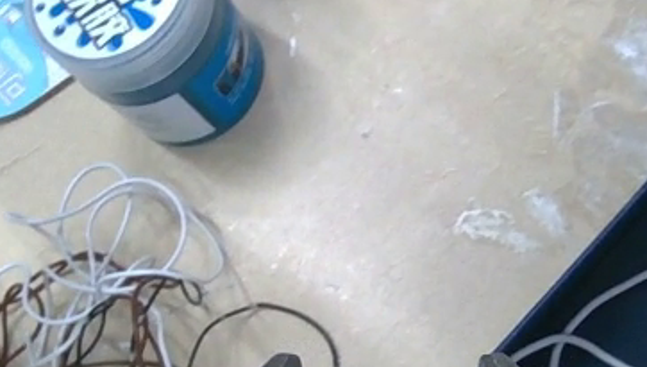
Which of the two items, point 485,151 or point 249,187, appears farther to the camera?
point 249,187

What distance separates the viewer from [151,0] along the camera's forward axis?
279 mm

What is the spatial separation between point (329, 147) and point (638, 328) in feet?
0.46

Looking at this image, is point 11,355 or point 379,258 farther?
point 11,355

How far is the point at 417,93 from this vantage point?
12.49 inches

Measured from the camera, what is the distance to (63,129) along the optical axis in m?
0.36

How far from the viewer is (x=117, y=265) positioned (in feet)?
1.08

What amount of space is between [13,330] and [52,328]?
1.9 cm

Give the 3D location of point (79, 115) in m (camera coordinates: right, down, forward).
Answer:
(-0.106, -0.029, 0.359)

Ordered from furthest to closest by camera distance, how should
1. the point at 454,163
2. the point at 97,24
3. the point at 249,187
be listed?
the point at 249,187
the point at 454,163
the point at 97,24

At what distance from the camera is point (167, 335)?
313 mm

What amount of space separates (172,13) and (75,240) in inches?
4.59

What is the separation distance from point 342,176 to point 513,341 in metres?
0.11

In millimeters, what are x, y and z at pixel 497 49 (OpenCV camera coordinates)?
(70, -53, 314)

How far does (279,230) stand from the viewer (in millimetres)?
314

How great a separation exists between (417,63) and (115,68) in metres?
0.12

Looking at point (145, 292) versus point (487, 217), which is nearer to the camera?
point (487, 217)

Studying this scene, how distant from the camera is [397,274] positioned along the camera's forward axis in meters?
0.29

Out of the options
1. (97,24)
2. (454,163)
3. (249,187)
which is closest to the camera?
(97,24)

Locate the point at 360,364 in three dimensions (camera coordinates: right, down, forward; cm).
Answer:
(1.4, 6.8, 28.6)

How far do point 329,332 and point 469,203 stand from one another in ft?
0.24

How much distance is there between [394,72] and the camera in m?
0.32

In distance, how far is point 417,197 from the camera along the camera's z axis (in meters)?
0.30
